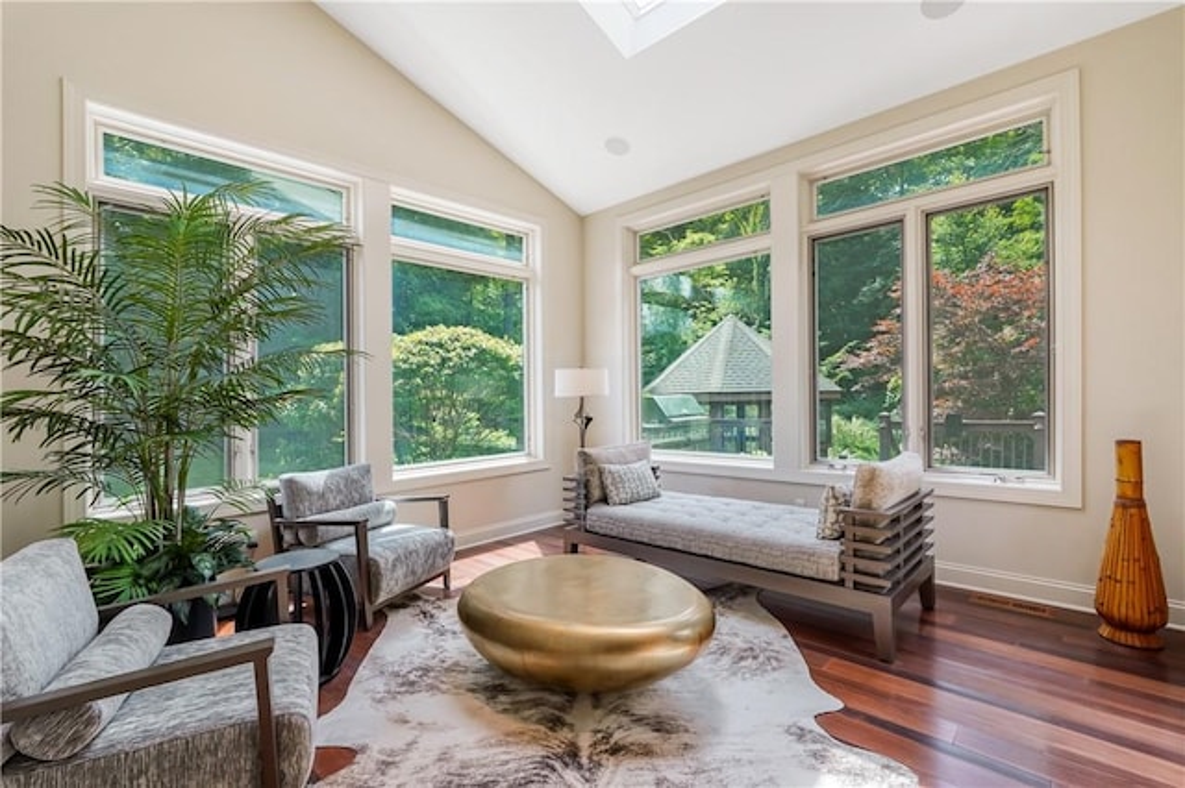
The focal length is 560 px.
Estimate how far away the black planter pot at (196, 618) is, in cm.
235.9
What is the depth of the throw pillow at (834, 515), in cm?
292.8
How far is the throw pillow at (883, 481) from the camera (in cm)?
271.3
